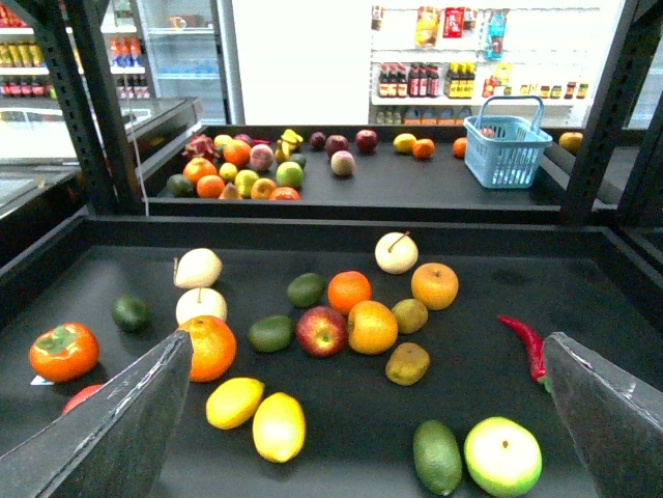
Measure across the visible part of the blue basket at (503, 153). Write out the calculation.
Physical size ≈ 28.2 cm
Edge pixels: (466, 142), (550, 142)
Size in the image = 550 - 466 = 84 px
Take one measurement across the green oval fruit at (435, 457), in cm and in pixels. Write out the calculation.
Physical size ≈ 5.6 cm
Edge pixels: (413, 460), (460, 455)
Size in the image = √((460 - 413)² + (460 - 455)²) = 47 px
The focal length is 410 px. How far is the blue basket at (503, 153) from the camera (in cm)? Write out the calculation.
Depth = focal length × physical size / size in the image = 410 × 28.2 / 84 = 137.6 cm
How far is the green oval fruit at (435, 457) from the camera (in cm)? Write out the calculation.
Depth = focal length × physical size / size in the image = 410 × 5.6 / 47 = 48.9 cm
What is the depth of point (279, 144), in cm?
161.7
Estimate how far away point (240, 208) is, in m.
1.057
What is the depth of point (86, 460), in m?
0.064
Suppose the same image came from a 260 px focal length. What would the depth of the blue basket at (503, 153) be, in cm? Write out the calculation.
Depth = focal length × physical size / size in the image = 260 × 28.2 / 84 = 87.3 cm
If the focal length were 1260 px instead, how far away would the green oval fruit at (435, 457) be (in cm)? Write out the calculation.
Depth = focal length × physical size / size in the image = 1260 × 5.6 / 47 = 150.1 cm
